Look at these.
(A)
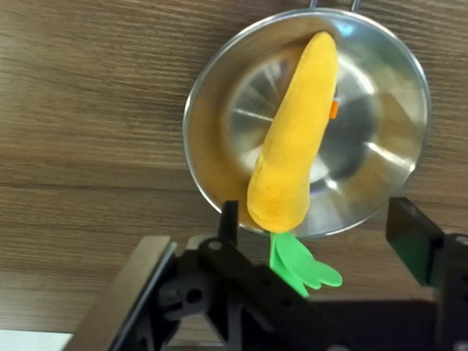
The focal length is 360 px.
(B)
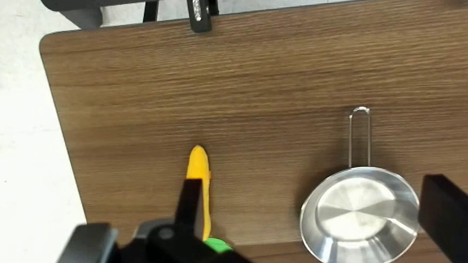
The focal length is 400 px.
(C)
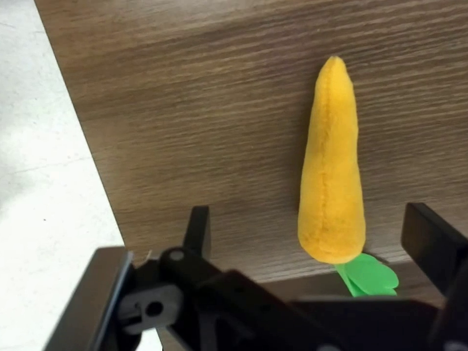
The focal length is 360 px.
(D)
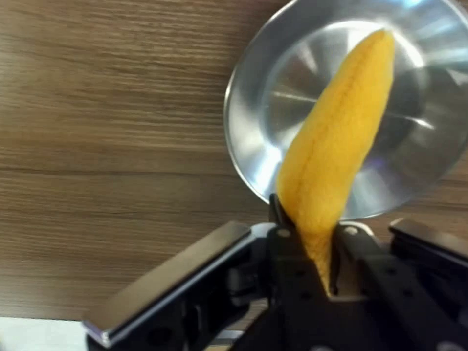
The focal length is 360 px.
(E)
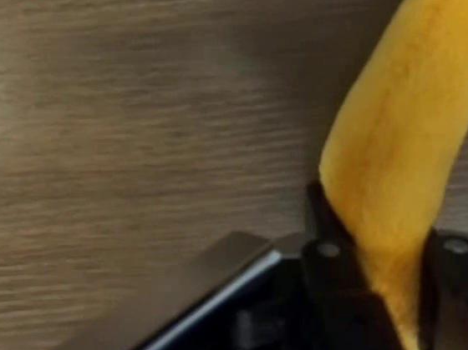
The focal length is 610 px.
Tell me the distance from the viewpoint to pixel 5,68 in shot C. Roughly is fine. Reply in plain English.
Roughly 957 mm.

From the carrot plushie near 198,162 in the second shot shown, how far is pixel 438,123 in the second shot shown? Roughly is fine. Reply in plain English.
That's roughly 263 mm.

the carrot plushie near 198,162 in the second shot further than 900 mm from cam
Nope

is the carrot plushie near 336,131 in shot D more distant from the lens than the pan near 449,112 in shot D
Nope

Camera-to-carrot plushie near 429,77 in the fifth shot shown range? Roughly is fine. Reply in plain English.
Approximately 132 mm.

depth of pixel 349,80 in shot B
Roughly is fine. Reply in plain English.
Roughly 420 mm from the viewpoint.

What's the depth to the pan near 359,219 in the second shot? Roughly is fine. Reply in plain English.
It's 469 mm away.

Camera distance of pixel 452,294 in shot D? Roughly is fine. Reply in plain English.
108 mm from the camera.

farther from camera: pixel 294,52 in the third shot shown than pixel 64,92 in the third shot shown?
Nope

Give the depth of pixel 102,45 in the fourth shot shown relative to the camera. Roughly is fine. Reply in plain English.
Depth: 204 mm.

